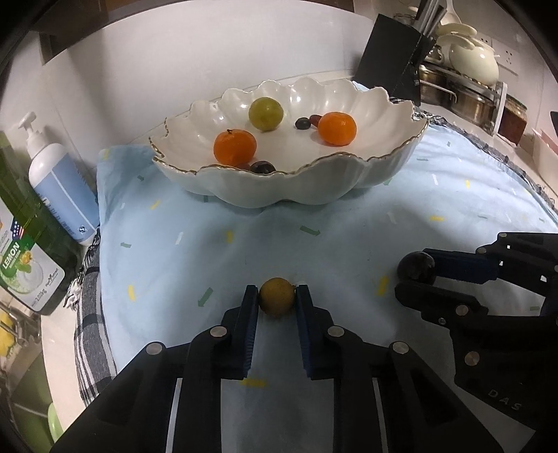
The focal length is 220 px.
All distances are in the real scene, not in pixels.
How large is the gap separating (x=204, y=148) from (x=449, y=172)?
307 millimetres

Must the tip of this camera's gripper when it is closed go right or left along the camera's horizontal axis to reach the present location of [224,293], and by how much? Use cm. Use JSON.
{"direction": "left", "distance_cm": 3.4}

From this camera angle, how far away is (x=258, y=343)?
4.40 inches

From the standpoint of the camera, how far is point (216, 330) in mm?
80

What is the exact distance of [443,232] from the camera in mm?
143

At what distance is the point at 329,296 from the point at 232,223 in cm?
9.7

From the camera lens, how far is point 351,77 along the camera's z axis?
422 millimetres

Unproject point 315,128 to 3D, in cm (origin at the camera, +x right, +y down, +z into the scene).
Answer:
(5.4, -15.0, 26.6)

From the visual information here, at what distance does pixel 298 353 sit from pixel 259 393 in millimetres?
32

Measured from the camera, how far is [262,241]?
0.159 m

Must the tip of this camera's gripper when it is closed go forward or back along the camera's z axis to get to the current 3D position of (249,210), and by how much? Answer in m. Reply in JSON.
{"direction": "forward", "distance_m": 0.050}

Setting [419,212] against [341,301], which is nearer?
[341,301]

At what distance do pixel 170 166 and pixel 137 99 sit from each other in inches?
7.47

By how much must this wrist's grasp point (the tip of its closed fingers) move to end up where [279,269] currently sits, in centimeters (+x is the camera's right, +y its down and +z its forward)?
(0.2, -1.3, 1.2)

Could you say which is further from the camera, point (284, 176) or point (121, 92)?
point (121, 92)

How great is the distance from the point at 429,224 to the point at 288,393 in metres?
0.167

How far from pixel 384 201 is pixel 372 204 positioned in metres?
0.012

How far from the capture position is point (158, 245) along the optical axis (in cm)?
17.1

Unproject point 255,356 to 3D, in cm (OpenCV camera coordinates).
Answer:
(-1.2, 6.8, 10.7)

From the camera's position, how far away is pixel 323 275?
0.137 m

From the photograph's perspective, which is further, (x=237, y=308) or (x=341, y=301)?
(x=341, y=301)

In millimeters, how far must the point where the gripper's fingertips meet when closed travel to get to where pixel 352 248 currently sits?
63

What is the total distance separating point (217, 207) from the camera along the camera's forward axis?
0.188 meters

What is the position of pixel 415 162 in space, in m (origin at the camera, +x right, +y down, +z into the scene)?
(0.166, -0.089, 0.206)

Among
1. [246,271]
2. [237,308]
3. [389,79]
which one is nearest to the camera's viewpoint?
[237,308]

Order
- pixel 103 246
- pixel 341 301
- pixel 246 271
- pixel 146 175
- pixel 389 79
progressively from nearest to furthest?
pixel 341 301
pixel 246 271
pixel 103 246
pixel 146 175
pixel 389 79

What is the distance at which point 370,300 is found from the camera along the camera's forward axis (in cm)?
12.1
